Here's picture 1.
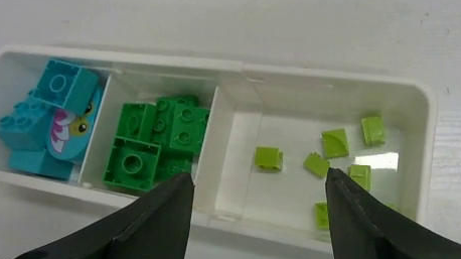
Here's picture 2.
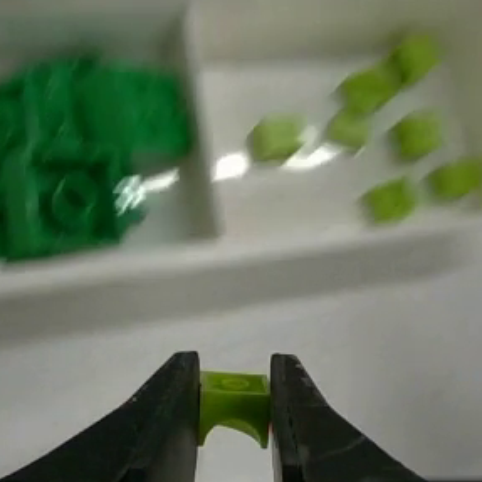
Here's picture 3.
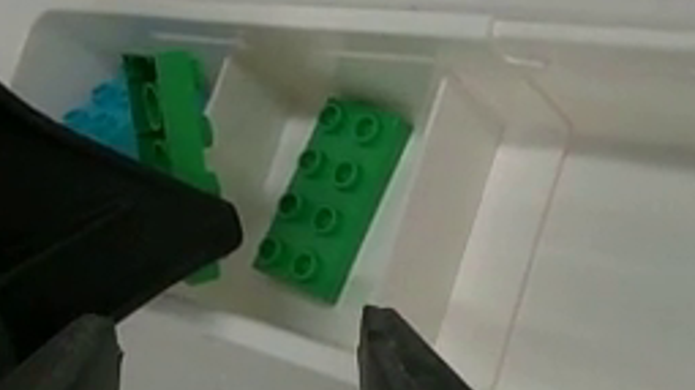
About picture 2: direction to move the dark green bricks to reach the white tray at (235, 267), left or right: right
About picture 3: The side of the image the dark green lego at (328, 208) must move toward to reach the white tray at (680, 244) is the right.
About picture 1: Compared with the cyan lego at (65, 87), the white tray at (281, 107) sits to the right in the photo.
